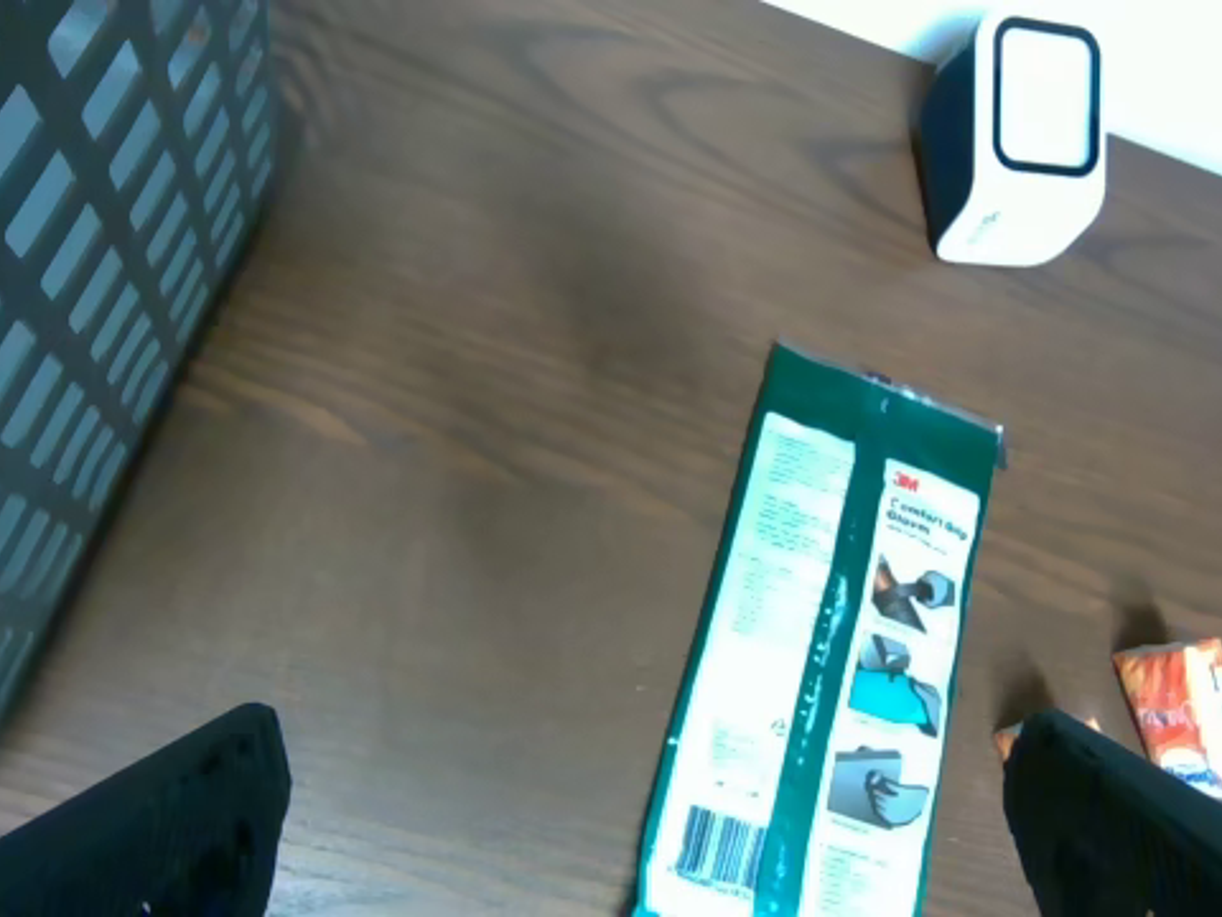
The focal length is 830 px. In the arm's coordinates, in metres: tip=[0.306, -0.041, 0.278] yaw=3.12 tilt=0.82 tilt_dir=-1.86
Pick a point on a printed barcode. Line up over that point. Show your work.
Printed barcode: at (719, 857)
Where the gripper would land: (457, 742)
Error right in the picture ≈ 0.116 m
Error up in the picture ≈ -0.047 m
Picture right, in the arm's axes = (cos(yaw), sin(yaw)) = (cos(3.12), sin(3.12)) = (-1.000, 0.022)
Picture up, in the arm's axes = (-sin(yaw), cos(yaw)) = (-0.022, -1.000)
Move = error right × picture right + error up × picture up = 0.116 × (-1.000, 0.022) + (-0.047) × (-0.022, -1.000) = (-0.115, 0.050) m
New position = tip + move = (0.306, -0.041) + (-0.115, 0.050) = (0.191, 0.009) m
Length of the move = √((-0.115)² + 0.050²) = 0.125 m
Lined up before moving (within 0.02 m)? 0.125 ≥ 0.02, so no
